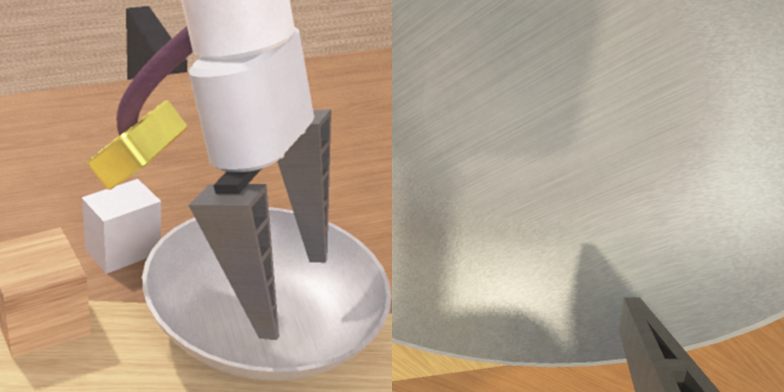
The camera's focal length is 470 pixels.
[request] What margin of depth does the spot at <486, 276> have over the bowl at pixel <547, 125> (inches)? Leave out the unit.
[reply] 1.2
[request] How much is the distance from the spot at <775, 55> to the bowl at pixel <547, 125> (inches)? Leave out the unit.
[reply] 2.3
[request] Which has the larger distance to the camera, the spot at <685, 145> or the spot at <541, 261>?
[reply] spot at <541, 261>
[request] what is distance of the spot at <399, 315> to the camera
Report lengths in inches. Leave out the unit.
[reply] 5.9
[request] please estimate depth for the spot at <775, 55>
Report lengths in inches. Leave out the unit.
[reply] 4.4
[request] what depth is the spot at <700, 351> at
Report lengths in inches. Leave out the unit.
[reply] 10.1
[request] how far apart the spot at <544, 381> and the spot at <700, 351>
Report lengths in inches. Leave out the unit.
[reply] 3.6
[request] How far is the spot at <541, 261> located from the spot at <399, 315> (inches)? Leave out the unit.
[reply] 2.0
